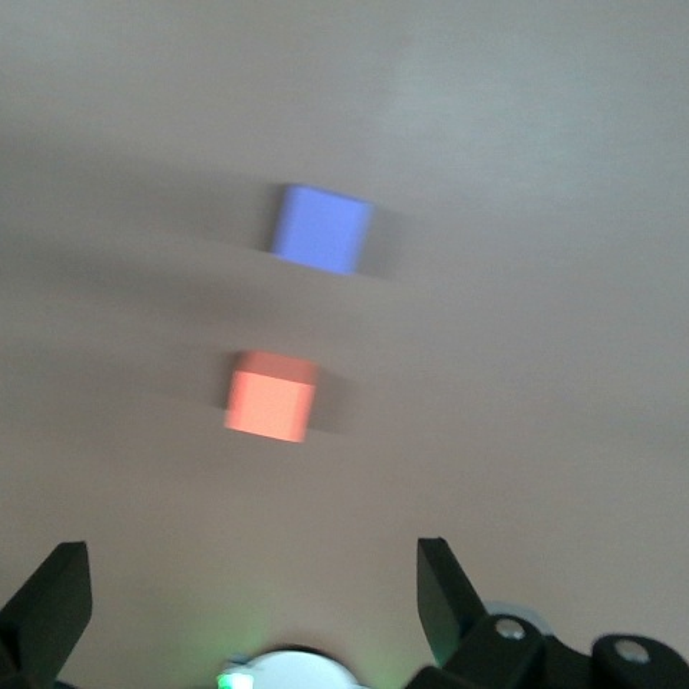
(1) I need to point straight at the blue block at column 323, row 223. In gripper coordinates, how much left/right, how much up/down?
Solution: 4.0 centimetres to the right and 12.5 centimetres up
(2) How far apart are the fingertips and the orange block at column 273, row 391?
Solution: Approximately 33.9 centimetres
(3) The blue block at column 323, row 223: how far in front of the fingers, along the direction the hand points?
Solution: Approximately 29.7 centimetres
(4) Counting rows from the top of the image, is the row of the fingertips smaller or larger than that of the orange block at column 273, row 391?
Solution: Larger
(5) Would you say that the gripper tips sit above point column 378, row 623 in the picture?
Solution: Yes
